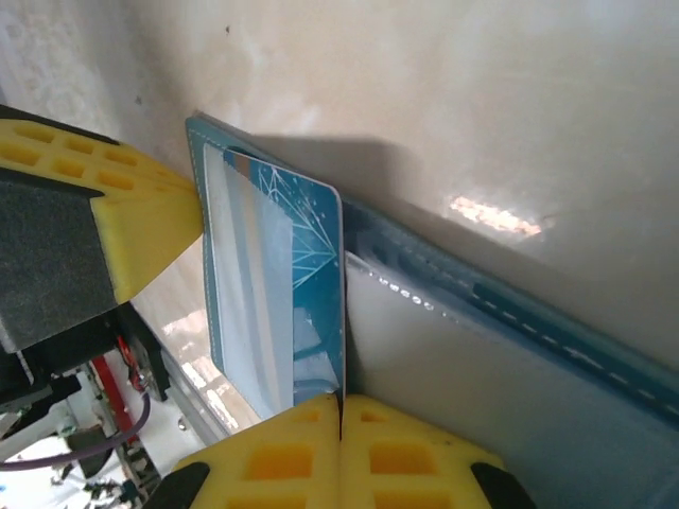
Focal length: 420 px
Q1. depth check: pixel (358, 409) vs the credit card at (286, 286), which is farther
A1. My answer is the credit card at (286, 286).

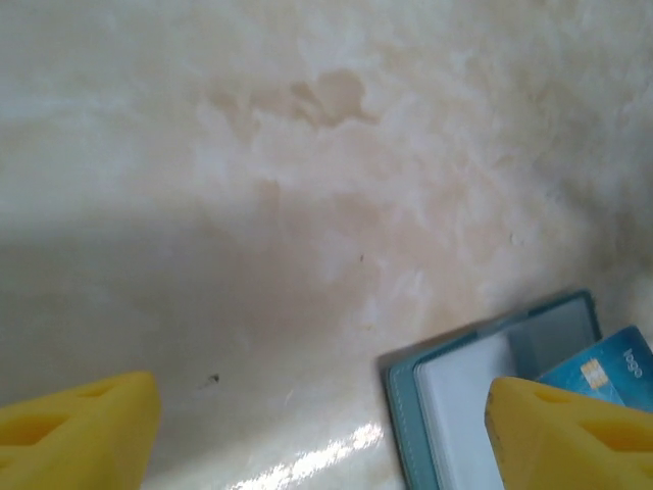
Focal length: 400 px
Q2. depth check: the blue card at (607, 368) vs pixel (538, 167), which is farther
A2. My answer is pixel (538, 167).

